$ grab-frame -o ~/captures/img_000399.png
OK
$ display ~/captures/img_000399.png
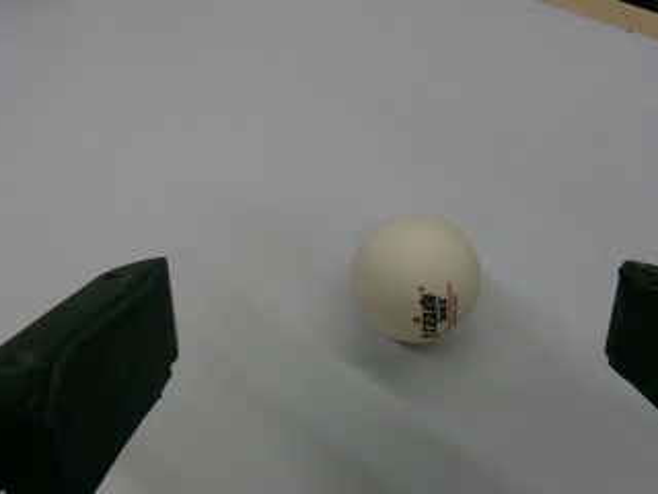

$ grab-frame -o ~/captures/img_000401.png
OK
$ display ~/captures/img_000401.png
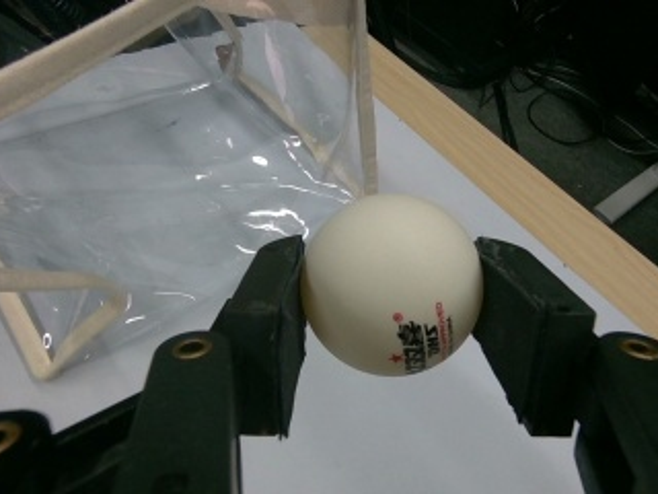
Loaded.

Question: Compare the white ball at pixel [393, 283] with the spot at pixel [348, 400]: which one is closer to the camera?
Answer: I'd say the white ball at pixel [393, 283].

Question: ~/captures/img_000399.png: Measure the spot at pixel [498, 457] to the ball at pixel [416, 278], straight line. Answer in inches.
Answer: roughly 2.3 inches

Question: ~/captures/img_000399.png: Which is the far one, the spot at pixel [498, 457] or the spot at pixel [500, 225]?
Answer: The more distant is the spot at pixel [500, 225].

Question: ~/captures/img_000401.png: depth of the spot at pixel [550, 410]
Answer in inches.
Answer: The spot at pixel [550, 410] sits about 2.8 inches away.

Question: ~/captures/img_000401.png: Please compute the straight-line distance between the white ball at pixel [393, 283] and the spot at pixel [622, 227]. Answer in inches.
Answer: It's about 57.4 inches.

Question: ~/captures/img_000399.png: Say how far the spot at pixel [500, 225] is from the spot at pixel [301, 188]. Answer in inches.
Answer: The distance is about 3.2 inches.

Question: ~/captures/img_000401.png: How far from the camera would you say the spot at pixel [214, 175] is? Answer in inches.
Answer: Approximately 14.0 inches.

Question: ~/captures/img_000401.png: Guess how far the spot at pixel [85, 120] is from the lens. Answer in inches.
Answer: The depth is 14.8 inches.

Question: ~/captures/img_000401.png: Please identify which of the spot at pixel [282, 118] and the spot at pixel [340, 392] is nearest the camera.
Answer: The spot at pixel [340, 392] is closer to the camera.

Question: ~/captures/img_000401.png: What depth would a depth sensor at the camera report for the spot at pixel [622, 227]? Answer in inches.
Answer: The spot at pixel [622, 227] sits about 49.6 inches away.

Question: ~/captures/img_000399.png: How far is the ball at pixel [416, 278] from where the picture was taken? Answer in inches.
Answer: 4.8 inches from the camera.

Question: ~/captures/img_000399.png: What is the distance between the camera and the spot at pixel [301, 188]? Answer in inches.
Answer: 7.3 inches from the camera.

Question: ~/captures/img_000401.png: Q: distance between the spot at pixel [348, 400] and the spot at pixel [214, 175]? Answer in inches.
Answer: Around 7.9 inches, point to point.

